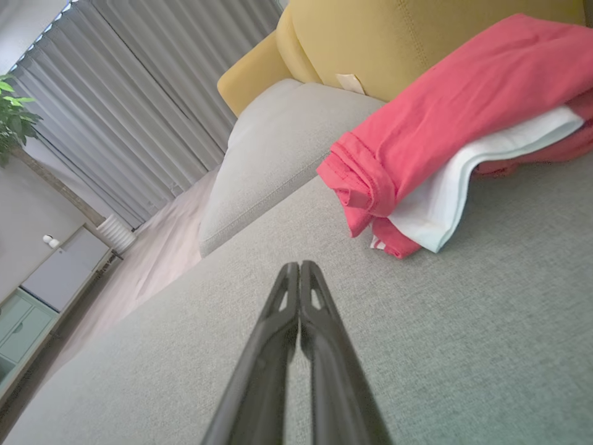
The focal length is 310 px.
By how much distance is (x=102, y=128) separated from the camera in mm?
3546

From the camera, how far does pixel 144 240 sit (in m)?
3.059

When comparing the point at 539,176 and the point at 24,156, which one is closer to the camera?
the point at 539,176

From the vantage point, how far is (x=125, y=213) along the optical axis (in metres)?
4.010

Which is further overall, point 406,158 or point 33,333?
point 33,333

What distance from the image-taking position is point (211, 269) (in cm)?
40.5

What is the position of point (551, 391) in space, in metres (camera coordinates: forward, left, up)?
(0.120, -0.109, -0.072)

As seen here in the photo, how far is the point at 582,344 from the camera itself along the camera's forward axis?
125 mm

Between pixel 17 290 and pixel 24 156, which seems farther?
pixel 24 156

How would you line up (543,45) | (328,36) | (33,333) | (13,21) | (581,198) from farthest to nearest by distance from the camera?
(13,21) → (33,333) → (328,36) → (543,45) → (581,198)

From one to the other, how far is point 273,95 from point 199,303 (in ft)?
6.404

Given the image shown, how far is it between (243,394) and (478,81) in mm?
226

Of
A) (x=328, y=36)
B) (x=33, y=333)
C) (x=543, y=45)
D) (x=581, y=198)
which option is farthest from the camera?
(x=33, y=333)

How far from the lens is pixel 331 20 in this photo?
80.5 cm

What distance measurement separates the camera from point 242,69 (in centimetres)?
269.3

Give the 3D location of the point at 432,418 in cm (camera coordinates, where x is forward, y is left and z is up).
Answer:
(13.7, -6.5, -9.4)

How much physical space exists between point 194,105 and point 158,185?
1.094 meters

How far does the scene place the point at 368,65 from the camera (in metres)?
0.734

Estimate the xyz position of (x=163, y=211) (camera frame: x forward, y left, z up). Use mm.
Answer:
(3773, 1642, 131)

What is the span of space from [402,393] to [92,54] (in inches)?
165.58

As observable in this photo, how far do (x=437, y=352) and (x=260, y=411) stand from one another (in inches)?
5.28

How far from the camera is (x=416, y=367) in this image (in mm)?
157

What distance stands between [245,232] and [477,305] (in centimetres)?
33.4
